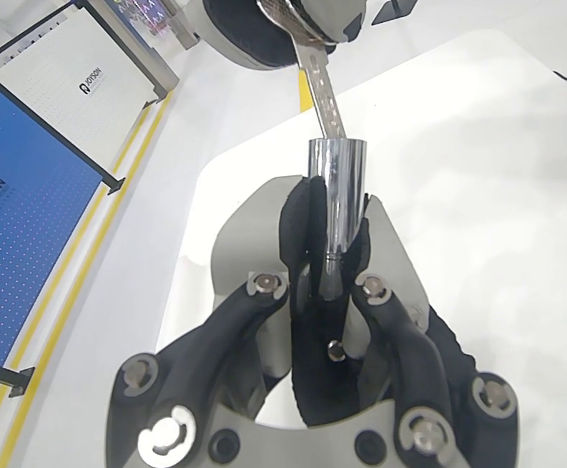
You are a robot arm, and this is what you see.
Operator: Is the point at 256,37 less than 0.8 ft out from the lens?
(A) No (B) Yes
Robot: B
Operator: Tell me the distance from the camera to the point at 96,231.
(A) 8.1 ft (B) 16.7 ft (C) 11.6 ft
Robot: A
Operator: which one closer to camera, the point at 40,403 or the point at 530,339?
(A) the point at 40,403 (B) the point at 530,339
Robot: B
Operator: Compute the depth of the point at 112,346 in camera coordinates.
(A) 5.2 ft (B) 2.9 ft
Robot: A
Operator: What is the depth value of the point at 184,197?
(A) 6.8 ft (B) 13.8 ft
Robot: A
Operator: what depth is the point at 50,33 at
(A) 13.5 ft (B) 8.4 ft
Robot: B
